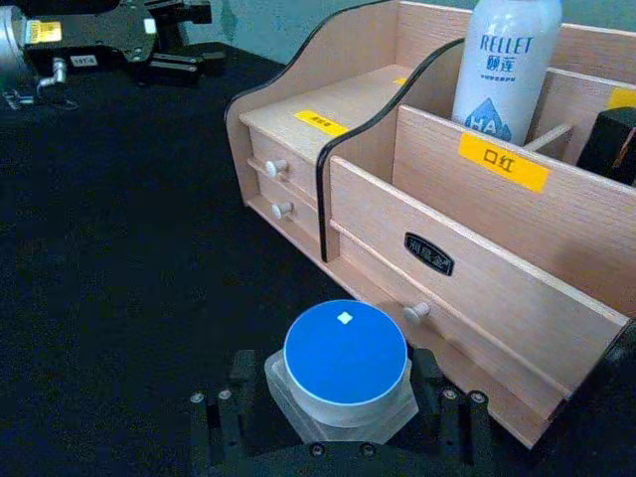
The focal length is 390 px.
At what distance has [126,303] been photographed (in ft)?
0.893

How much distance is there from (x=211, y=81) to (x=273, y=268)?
441 mm

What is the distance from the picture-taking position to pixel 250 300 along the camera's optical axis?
0.268 metres

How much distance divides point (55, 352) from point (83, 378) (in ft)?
0.109

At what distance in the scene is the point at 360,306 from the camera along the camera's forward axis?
0.609ft

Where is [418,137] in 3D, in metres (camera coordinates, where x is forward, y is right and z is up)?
(0.241, 0.064, 0.063)

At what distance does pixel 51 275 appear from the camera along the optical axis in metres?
0.298

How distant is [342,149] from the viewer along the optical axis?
0.765ft

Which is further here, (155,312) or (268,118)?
(268,118)

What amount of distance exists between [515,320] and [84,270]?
0.968ft

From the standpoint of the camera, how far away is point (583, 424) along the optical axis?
0.632ft

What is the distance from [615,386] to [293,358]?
17.5cm

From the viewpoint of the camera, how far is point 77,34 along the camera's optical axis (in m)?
0.308

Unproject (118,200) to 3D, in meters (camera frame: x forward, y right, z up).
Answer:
(0.371, -0.187, 0.037)

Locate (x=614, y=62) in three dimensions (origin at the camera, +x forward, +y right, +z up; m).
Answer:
(0.237, 0.183, 0.108)

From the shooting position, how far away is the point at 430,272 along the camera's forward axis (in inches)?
7.88

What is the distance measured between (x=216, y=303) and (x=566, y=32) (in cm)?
29.1

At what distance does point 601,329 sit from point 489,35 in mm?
145

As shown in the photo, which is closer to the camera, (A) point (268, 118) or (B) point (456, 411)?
(B) point (456, 411)

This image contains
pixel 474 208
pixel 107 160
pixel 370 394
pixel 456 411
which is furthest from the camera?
pixel 107 160

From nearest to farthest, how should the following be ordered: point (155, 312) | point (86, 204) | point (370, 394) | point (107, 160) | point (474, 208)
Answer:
1. point (370, 394)
2. point (474, 208)
3. point (155, 312)
4. point (86, 204)
5. point (107, 160)

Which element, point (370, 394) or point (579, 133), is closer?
point (370, 394)

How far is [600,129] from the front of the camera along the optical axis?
18.2cm
